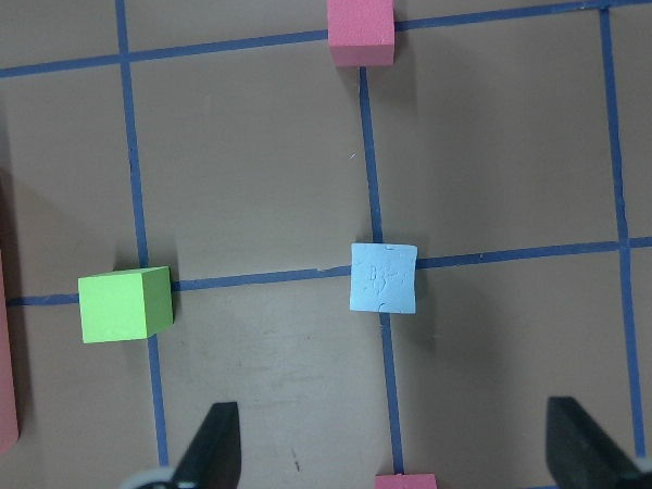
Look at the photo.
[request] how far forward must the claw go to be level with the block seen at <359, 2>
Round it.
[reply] 31 cm
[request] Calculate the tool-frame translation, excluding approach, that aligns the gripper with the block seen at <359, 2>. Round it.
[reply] 1 cm to the left, 22 cm up
